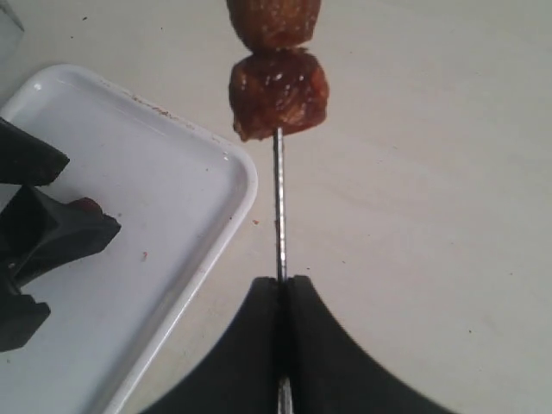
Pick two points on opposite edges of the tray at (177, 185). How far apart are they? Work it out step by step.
Real size ~ 19.5 cm
Edges: (128, 91), (128, 396)
Apparent size = 396 - 91 = 305 px
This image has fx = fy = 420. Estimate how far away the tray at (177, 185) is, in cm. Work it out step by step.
Distance from the camera = focal length * real size / apparent size = 420 * 19.5 / 305 = 26.9 cm
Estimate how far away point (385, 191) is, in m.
0.259
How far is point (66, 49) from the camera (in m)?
0.332
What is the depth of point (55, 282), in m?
0.256
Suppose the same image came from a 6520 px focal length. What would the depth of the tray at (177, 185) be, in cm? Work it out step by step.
Distance from the camera = focal length * real size / apparent size = 6520 * 19.5 / 305 = 416.9 cm
